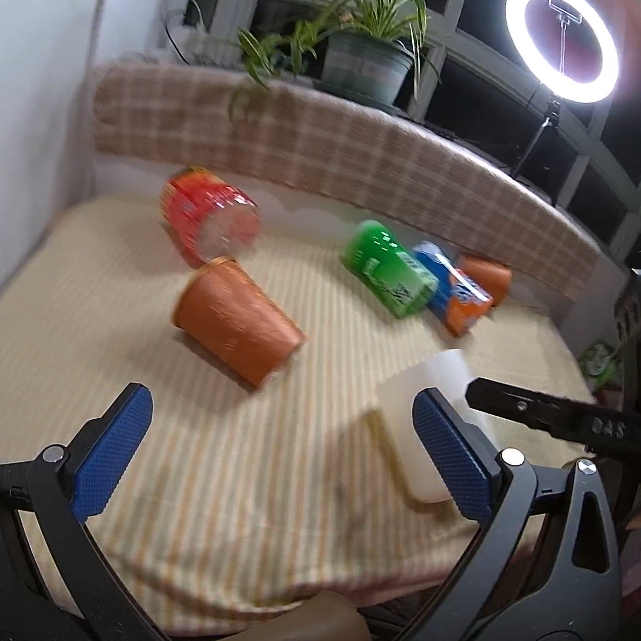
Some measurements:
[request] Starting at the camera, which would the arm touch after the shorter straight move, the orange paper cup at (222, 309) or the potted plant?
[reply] The orange paper cup
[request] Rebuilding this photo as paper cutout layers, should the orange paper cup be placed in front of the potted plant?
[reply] Yes
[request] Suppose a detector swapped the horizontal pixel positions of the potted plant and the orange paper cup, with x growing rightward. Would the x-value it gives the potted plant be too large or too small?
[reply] Too small
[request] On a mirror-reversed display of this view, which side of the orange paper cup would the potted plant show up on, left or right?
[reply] Left
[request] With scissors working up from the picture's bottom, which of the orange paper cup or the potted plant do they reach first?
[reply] The orange paper cup
